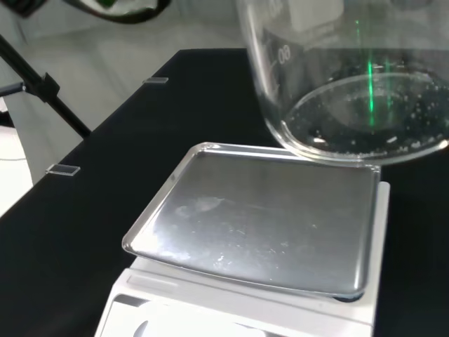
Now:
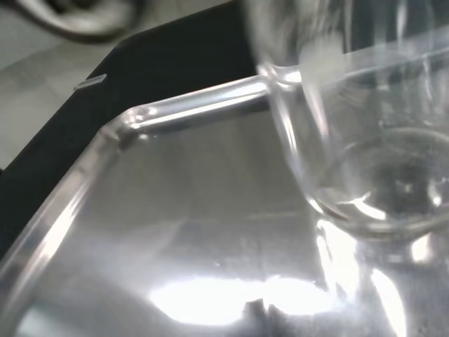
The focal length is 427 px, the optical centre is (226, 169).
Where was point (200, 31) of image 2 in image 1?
[241, 68]
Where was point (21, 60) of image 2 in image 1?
[89, 28]
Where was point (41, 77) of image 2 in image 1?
[101, 46]
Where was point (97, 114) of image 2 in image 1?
[161, 110]
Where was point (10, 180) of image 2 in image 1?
[99, 138]
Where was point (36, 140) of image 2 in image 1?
[116, 114]
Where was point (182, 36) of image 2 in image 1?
[228, 67]
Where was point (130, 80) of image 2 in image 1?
[186, 90]
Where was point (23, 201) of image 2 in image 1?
[111, 155]
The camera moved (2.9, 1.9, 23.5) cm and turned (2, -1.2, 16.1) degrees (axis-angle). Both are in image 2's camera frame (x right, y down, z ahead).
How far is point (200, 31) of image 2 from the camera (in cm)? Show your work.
Match in image 1: (241, 68)
Lens distortion: small
Corrected for the turn = (241, 68) rotated by (-2, 1.2, -16.1) degrees = (223, 82)
Parallax in y = 82 - 31 = 51 px
Pixels from centre = 82 - 169 = -87 px
Depth = (focal length * move down - pixels from centre * move ahead) / parallax = (427 * 1.9 - (-87) * 23.5) / 51 = (811.3 - (-2044.5)) / 51 = 2855.8 / 51 = 56.0 cm
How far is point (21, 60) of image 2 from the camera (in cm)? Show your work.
Match in image 1: (89, 28)
Lens distortion: small
Corrected for the turn = (89, 28) rotated by (-2, 1.2, -16.1) degrees = (69, 86)
Parallax in x = 69 - 21 = 48 px
Pixels from centre = 69 - 226 = -157 px
Depth = (focal length * move right - pixels from centre * move ahead) / parallax = (427 * 2.9 - (-157) * 23.5) / 48 = (1238.3 - (-3689.5)) / 48 = 4927.8 / 48 = 102.7 cm
